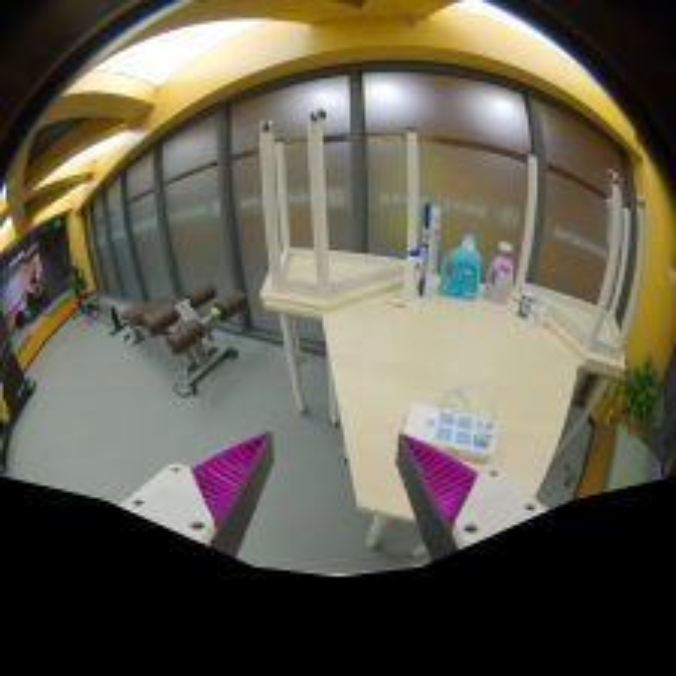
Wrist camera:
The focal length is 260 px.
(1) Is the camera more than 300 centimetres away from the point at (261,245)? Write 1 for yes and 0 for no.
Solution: 0
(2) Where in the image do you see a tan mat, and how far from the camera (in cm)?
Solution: not in this picture
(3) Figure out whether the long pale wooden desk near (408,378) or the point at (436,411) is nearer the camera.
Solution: the point at (436,411)
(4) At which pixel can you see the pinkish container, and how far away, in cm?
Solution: (505,279), 96.4 centimetres
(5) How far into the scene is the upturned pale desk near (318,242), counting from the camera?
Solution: ~90.4 centimetres
